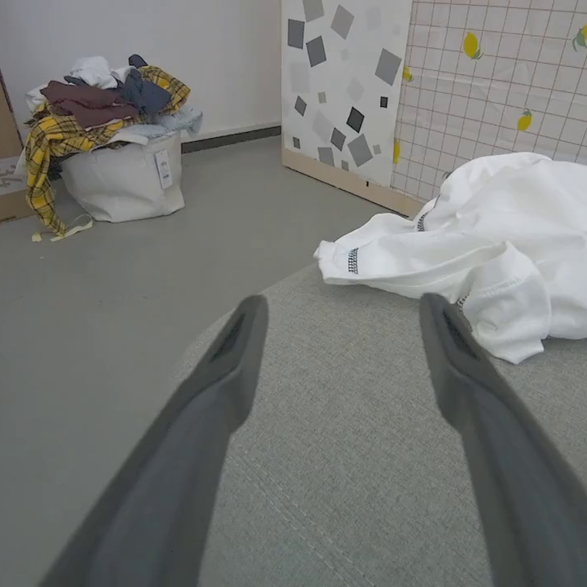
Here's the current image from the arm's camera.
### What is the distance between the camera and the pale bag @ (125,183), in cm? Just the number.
120.1

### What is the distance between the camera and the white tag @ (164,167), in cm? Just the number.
123.8

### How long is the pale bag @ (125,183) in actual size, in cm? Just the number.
34.5

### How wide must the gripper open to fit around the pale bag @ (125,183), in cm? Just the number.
22.8

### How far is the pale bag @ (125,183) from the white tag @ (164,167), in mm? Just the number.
124

